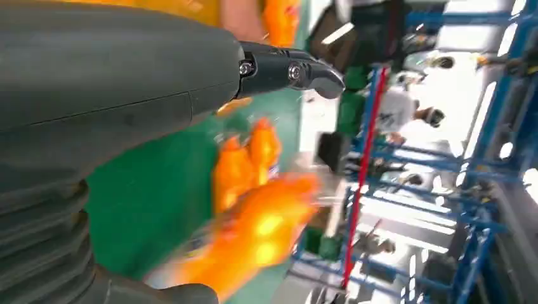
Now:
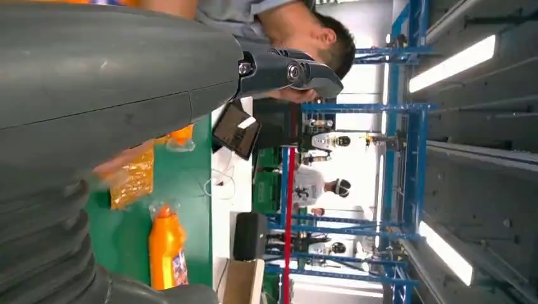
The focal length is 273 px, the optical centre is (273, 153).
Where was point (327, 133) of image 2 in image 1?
[426, 52]
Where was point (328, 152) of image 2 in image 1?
[424, 75]
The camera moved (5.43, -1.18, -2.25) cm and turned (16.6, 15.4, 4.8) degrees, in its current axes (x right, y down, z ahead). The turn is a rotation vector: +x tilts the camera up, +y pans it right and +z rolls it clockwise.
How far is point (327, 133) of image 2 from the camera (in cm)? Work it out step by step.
Match in image 1: (426, 52)
Lens distortion: small
Corrected for the turn = (426, 52) rotated by (-16.6, -15.4, -4.8) degrees = (330, 133)
Disparity in x = 330 - 327 = 3 px, too small to triangulate
Depth ≈ 354.7 cm
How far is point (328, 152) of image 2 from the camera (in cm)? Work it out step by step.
Match in image 1: (424, 75)
Lens distortion: small
Corrected for the turn = (424, 75) rotated by (-16.6, -15.4, -4.8) degrees = (332, 152)
Disparity in x = 332 - 328 = 4 px, too small to triangulate
Depth ≈ 368.6 cm
